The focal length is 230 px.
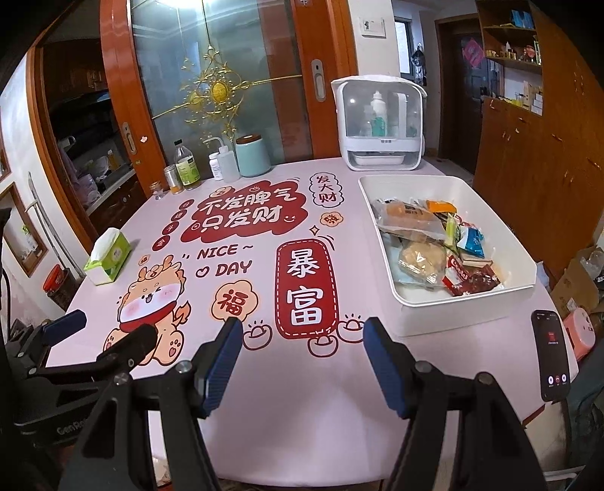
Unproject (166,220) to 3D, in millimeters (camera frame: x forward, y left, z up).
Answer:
(625, 425, 125)

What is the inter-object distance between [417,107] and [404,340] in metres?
0.63

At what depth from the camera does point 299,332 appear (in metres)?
0.30

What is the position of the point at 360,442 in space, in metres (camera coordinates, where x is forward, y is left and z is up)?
(0.187, -0.063, -0.198)

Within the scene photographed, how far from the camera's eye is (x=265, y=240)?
0.47 meters

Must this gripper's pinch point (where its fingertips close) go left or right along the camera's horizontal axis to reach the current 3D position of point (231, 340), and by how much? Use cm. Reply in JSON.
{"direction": "left", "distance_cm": 3.4}

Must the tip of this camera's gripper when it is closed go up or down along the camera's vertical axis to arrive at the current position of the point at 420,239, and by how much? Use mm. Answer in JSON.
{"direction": "up", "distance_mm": 66}

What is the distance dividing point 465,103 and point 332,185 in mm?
2939

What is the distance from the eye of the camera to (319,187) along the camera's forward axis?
61.3 cm

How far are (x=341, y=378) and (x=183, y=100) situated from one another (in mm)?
971

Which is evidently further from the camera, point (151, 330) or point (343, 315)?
point (343, 315)

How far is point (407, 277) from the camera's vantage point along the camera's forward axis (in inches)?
12.32

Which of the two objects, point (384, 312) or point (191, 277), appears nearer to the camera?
point (384, 312)

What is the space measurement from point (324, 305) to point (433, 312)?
16.0 centimetres

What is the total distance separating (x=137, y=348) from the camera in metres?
0.11

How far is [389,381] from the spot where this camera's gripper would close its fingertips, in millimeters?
62

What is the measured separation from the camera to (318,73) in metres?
0.59

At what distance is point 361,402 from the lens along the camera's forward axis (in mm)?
223

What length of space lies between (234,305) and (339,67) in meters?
0.78

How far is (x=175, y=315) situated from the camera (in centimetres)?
35.0

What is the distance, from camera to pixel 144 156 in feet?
2.43

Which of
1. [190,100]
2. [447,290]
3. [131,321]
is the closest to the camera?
[447,290]

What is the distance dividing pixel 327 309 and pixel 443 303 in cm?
16.6

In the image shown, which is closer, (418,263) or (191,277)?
(418,263)

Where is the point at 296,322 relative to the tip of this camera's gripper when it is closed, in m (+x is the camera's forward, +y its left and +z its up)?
(0.188, 0.010, -0.051)

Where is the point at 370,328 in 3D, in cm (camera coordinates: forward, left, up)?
(10.9, -3.4, -3.4)

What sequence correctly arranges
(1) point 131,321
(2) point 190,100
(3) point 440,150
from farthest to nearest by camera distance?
(3) point 440,150, (2) point 190,100, (1) point 131,321
